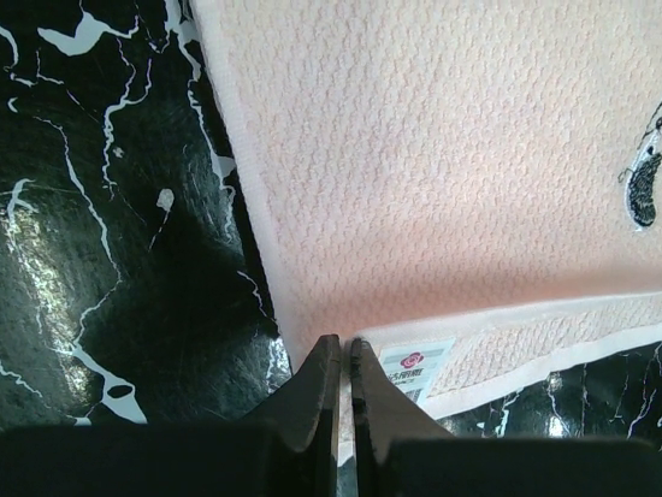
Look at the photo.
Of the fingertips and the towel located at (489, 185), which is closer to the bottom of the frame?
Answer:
The fingertips are closer to the bottom edge than the towel located at (489, 185).
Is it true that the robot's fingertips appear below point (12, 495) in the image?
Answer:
No.
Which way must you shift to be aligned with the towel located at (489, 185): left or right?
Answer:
From what I can see, right.
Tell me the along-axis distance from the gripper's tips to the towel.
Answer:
Around 6.8 cm forward.
